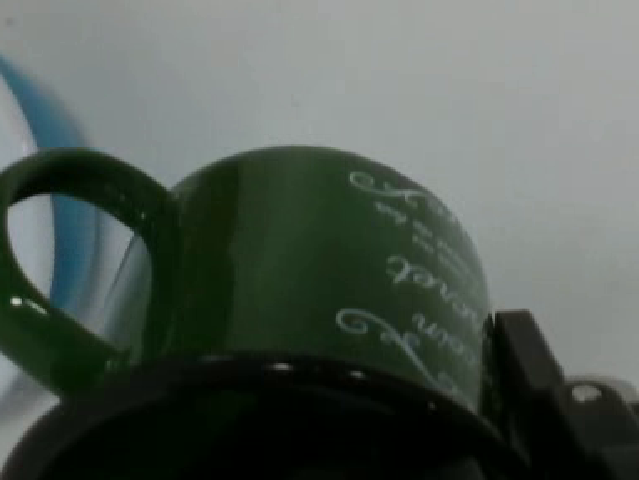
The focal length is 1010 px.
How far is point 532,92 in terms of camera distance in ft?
1.046

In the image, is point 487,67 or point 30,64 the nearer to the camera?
point 487,67

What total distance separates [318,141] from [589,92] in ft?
0.292

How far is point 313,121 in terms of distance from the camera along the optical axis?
34.2 cm

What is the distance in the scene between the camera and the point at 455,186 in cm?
33.0

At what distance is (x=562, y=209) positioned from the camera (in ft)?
1.049

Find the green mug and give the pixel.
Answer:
[320, 270]

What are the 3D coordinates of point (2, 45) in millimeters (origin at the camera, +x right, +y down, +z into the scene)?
(-116, -71, 375)

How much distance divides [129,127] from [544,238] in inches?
5.93

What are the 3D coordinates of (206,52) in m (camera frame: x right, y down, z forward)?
(-0.039, -0.065, 0.351)

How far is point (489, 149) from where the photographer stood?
32.5 centimetres

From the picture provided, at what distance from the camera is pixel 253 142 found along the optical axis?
1.146 feet

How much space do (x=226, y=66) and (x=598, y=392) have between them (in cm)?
22.7

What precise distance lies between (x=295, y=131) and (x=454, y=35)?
0.203 feet

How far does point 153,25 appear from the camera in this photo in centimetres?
35.6

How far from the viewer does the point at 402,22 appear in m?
0.329

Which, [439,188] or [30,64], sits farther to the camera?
[30,64]
